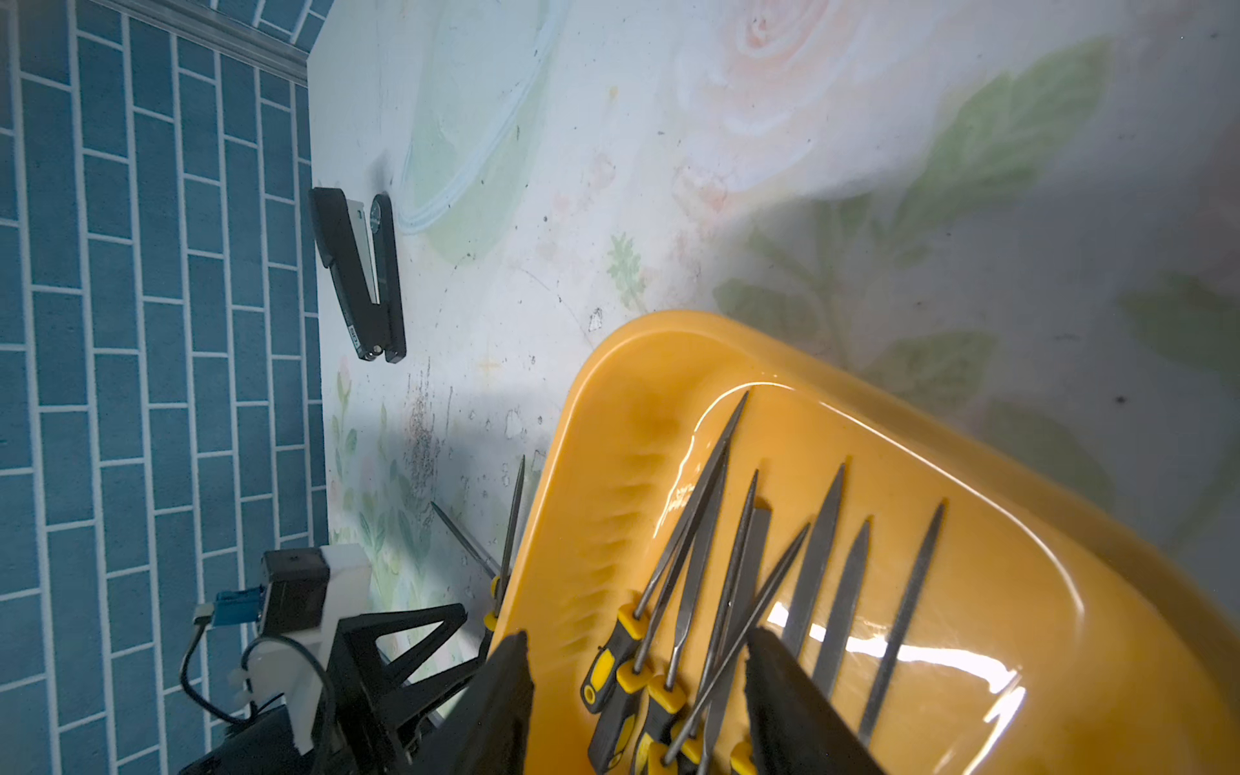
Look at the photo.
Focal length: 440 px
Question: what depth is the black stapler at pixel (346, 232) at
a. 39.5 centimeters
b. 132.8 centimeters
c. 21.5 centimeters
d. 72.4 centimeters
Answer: a

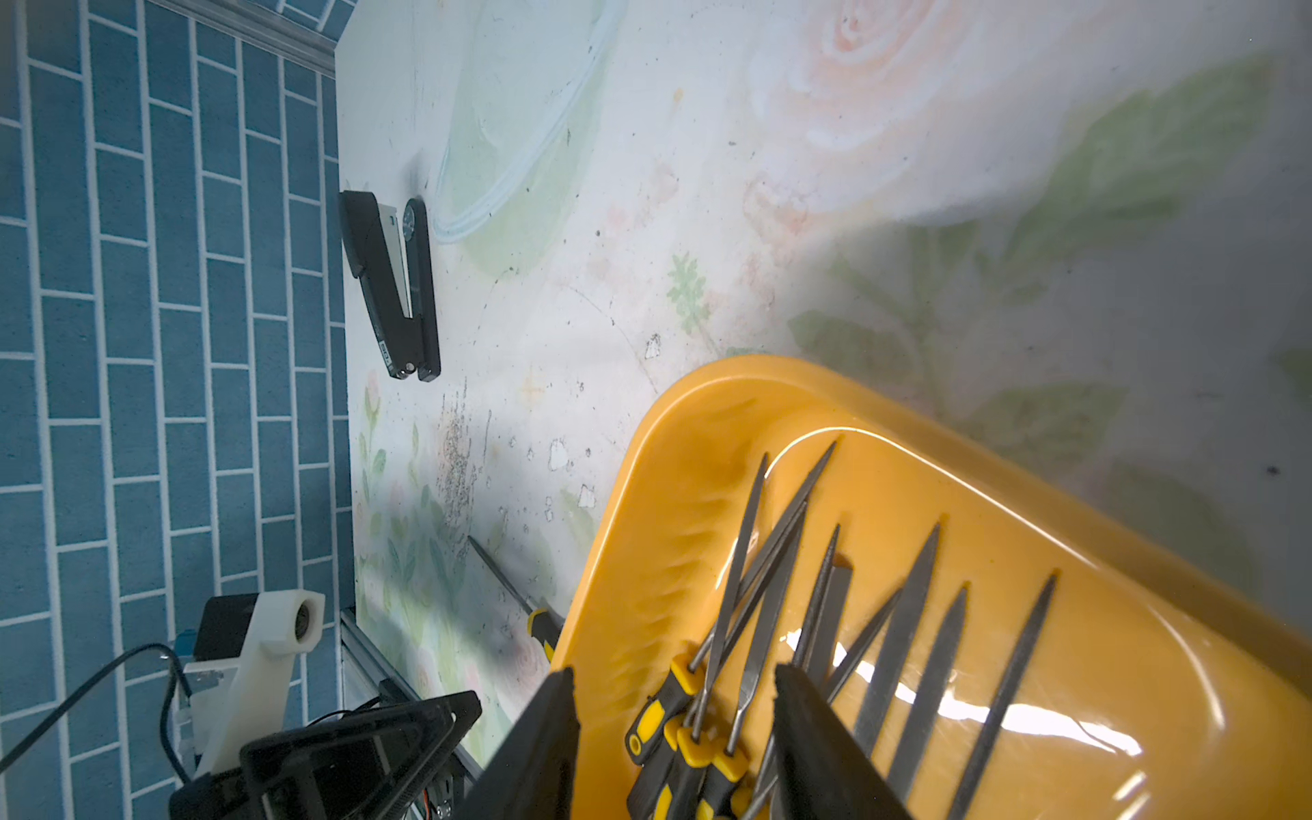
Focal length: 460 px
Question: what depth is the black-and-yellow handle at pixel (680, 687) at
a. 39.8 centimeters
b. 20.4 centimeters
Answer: b

